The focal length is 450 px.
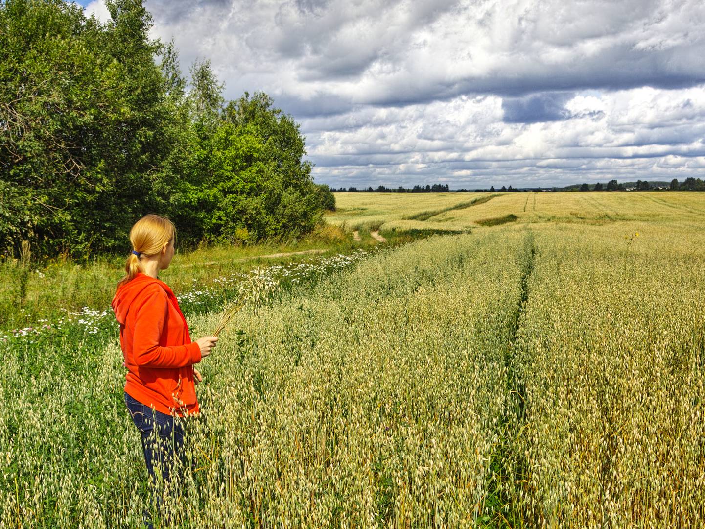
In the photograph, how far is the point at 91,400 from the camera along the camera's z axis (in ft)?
14.5

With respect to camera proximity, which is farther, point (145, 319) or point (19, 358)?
point (19, 358)

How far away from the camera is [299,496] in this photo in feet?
7.65

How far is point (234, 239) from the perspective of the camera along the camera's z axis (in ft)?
81.3

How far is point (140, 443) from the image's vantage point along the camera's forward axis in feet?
11.3

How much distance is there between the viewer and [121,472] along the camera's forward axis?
10.2 feet

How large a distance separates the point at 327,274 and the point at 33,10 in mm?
14980

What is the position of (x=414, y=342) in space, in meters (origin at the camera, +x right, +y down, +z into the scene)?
(0.68, 0.85, 4.92)

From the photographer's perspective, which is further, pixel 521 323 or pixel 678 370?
pixel 521 323

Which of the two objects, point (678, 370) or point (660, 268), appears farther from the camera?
point (660, 268)

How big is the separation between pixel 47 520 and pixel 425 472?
2264 millimetres

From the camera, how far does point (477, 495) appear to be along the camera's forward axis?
2.41 m

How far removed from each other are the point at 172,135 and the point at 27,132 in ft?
20.5

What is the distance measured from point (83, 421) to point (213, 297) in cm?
683

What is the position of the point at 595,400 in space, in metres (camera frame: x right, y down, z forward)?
(1.86, 1.04, 3.35)

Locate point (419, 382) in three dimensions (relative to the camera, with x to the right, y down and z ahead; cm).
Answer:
(59, 103, 393)

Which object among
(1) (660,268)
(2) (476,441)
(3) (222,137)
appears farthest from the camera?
(3) (222,137)

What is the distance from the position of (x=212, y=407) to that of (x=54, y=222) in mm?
14918

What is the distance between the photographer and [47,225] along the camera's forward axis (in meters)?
15.5

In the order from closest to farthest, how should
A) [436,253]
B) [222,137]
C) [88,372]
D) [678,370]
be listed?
1. [678,370]
2. [88,372]
3. [436,253]
4. [222,137]

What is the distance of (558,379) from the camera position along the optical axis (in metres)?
3.75

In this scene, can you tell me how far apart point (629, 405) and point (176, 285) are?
11425 mm

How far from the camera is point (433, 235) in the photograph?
2877 centimetres
